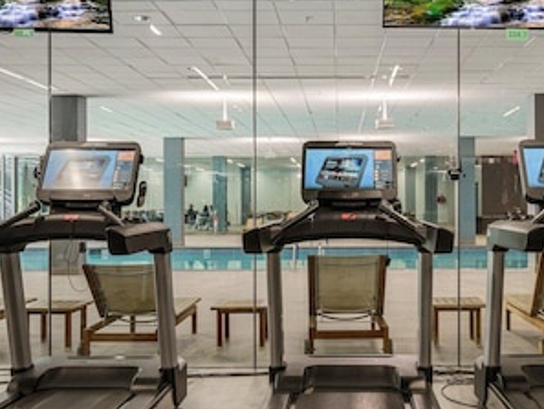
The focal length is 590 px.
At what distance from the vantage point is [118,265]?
474 cm

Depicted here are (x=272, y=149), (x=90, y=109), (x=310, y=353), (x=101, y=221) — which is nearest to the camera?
(x=101, y=221)

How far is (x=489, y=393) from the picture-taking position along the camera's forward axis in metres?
3.32

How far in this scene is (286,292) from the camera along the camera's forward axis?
771 centimetres

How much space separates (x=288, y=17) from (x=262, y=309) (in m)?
3.27

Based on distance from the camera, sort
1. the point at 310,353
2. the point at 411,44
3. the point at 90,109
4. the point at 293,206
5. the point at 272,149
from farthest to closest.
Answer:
1. the point at 272,149
2. the point at 90,109
3. the point at 411,44
4. the point at 293,206
5. the point at 310,353

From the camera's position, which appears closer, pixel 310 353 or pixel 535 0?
pixel 535 0

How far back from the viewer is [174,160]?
15.7m

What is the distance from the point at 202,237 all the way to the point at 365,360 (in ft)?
40.8

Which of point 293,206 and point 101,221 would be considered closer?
point 101,221

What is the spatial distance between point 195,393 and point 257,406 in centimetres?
51

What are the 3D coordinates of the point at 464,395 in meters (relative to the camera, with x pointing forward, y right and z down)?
(3.81, 1.28, 1.27)

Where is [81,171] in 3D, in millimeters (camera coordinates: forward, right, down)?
(3575, -1108, -192)

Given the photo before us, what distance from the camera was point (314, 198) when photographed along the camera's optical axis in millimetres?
3559

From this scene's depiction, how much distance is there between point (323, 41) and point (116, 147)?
427cm

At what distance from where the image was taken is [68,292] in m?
6.21

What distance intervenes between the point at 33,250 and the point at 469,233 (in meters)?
12.4

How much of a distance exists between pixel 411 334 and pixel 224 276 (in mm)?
5078

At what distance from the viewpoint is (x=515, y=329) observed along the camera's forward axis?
5.61 m

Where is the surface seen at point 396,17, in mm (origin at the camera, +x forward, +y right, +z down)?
(4072, 876, -1302)

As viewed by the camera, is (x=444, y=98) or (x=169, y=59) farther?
(x=444, y=98)

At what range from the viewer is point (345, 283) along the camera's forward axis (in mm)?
4901

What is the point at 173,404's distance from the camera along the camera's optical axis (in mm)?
3526
